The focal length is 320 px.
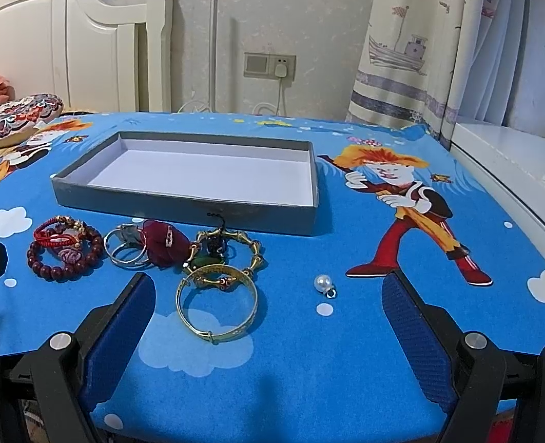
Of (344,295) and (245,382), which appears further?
(344,295)

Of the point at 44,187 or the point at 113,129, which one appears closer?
the point at 44,187

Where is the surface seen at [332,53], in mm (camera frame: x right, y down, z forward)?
(205, -565, 951)

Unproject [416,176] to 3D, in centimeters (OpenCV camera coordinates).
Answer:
(21.3, -6.3, 43.0)

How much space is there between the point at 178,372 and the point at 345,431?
0.106 m

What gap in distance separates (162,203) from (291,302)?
152 millimetres

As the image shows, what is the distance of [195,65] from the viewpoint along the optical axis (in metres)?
0.985

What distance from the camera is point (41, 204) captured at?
0.308 metres

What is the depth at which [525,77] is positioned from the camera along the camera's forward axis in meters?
0.481

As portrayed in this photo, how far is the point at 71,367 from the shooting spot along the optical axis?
6.3cm

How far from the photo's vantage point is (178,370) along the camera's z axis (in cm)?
17.7

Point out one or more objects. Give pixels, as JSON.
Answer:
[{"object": "gold link bracelet", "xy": [248, 249]}]

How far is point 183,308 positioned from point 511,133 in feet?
2.204

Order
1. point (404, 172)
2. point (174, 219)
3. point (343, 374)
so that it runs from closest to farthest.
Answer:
1. point (343, 374)
2. point (174, 219)
3. point (404, 172)

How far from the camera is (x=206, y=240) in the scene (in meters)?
0.279

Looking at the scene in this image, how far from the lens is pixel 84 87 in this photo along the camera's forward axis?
38.70 inches

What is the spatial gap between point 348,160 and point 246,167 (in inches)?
6.20

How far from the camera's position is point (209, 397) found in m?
0.164
